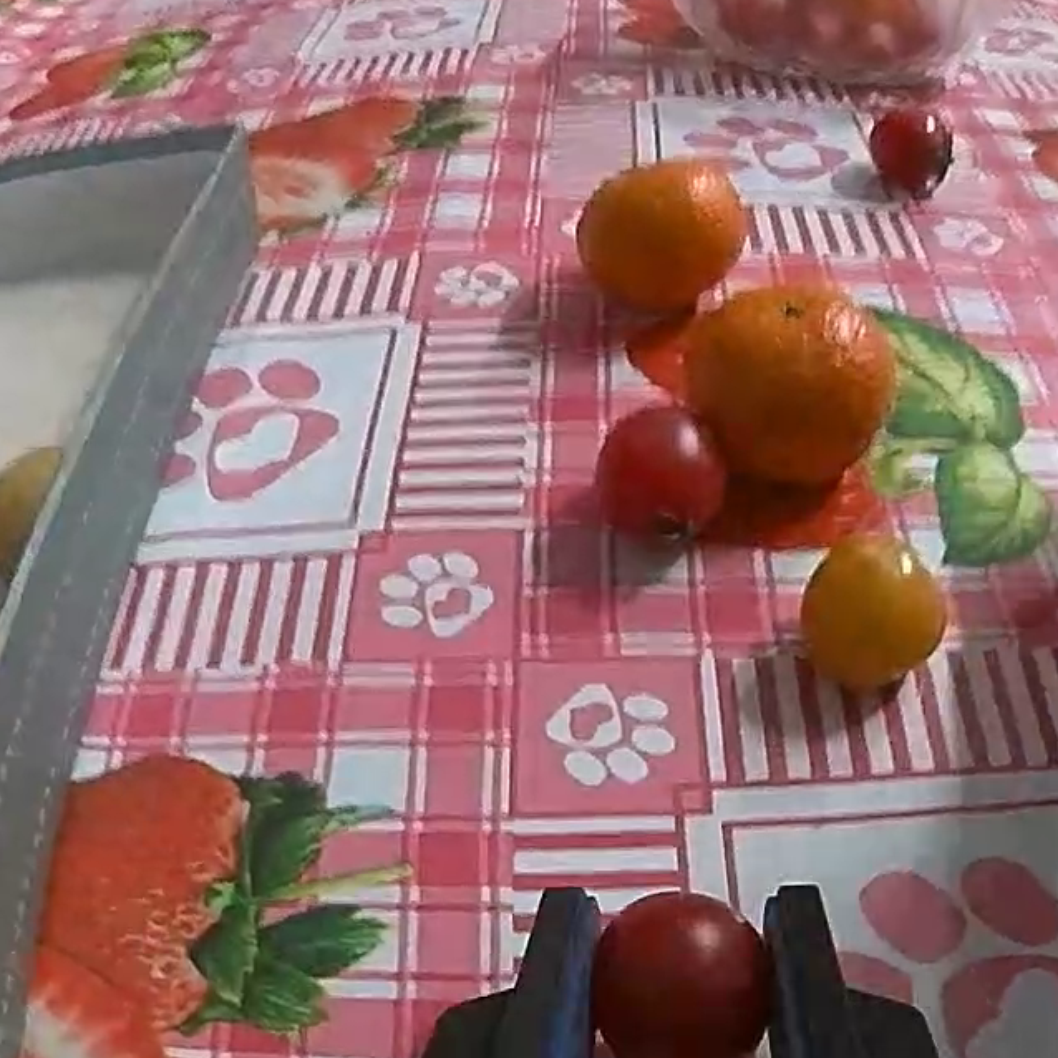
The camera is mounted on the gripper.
If you cut the photo vertically between the lone red tomato near (911,146) and the smaller mandarin near (664,232), would the smaller mandarin near (664,232) be on the right-hand piece?
a) no b) yes
a
In a frame centered on the red cherry tomato near (682,990) with image x pointing right, is the x coordinate of the yellow-orange tomato near (874,609) positive or negative?
a) positive b) negative
a
A laser rangefinder at the camera fires one pulse that strikes both the lone red tomato near (911,146) and the yellow-orange tomato near (874,609). Does the reflection off the lone red tomato near (911,146) come back later?
a) no b) yes
b
If you cropped inward from the right edge of this photo, which would be cut off first, the red cherry tomato near (682,990) or the lone red tomato near (911,146)?
a) the lone red tomato b) the red cherry tomato
a
When the yellow-orange tomato near (874,609) is dragged toward the photo's centre, which side of it leads, right or left?
a) left b) right
a
Drag the large mandarin near (790,385) horizontally toward the nearest side edge of the frame. Which of its sides is at the back, right or left?
a) left b) right
a
